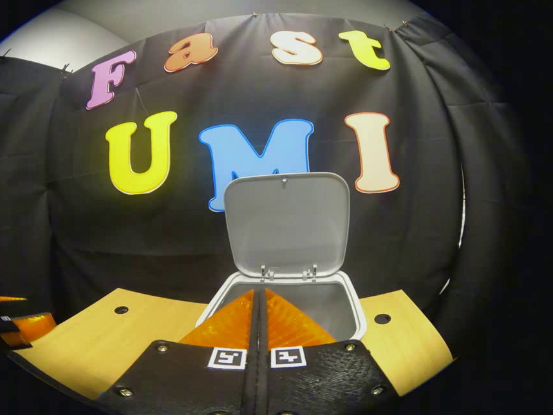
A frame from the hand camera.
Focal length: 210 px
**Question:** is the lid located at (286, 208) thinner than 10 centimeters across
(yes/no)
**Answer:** No.

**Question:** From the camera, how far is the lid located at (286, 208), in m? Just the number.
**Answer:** 0.323

